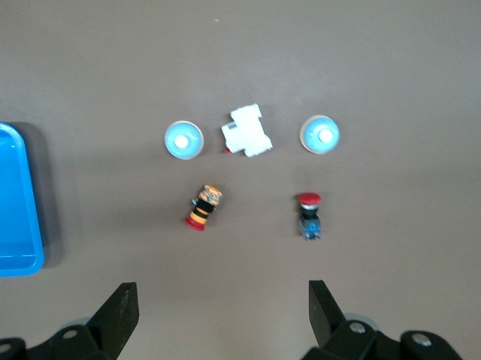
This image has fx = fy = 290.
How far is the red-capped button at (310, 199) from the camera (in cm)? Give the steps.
Real size ≈ 3.8 cm
Edge pixels: (298, 199), (321, 199)
Size in pixels = 321 − 298 = 23 px
Distance from the camera = focal length × real size ÷ size in pixels = 290 × 3.8 ÷ 23 = 47.9 cm
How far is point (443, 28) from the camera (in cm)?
48.1
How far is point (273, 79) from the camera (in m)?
0.485
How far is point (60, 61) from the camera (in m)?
0.460
